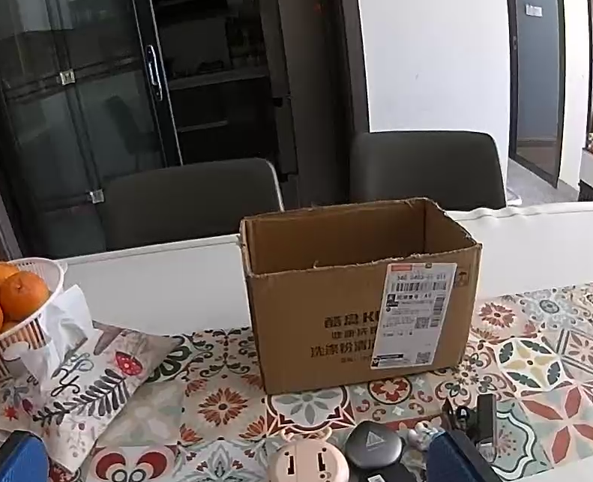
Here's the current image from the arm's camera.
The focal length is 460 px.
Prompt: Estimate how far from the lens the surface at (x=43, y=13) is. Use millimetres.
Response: It's about 1410 mm away.

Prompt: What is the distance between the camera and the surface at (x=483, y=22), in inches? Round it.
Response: Approximately 60 in.

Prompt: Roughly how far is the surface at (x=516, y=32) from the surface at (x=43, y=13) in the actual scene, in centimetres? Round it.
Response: Somewhere around 365 cm.

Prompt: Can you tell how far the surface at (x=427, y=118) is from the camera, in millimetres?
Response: It's roughly 1669 mm from the lens.

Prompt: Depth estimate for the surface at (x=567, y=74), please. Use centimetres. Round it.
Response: 263 cm, roughly.

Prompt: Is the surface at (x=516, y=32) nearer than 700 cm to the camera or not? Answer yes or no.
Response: yes

